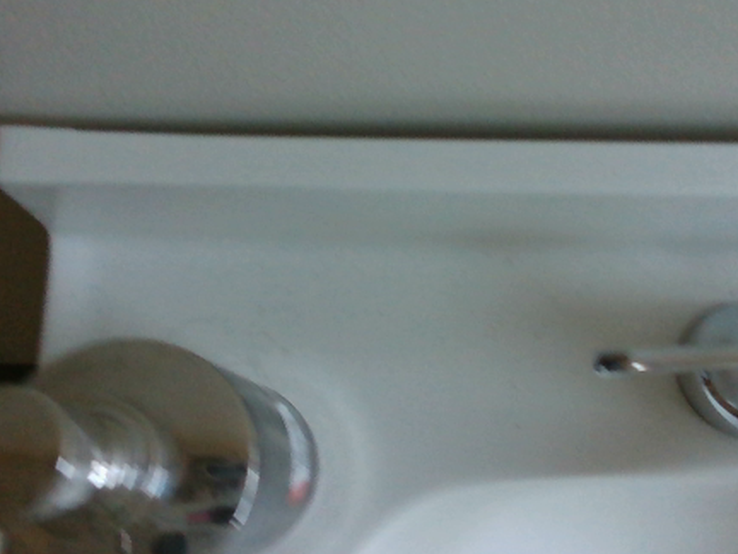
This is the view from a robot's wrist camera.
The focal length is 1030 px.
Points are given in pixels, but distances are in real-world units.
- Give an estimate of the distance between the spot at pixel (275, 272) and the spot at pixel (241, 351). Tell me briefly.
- approx 0.033 meters
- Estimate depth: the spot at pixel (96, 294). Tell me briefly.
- 0.399 meters, roughly.
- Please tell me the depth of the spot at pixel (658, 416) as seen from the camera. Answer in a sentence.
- It's 0.389 meters away.
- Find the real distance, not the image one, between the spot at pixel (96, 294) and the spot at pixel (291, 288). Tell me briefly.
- Looks like 0.073 meters.
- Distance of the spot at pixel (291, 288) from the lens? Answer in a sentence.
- The spot at pixel (291, 288) sits about 0.401 meters away.
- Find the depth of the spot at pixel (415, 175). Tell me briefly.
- 0.349 meters from the camera.
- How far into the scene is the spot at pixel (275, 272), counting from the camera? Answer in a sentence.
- It's 0.402 meters away.
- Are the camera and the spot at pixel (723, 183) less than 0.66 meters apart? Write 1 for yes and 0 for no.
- 1
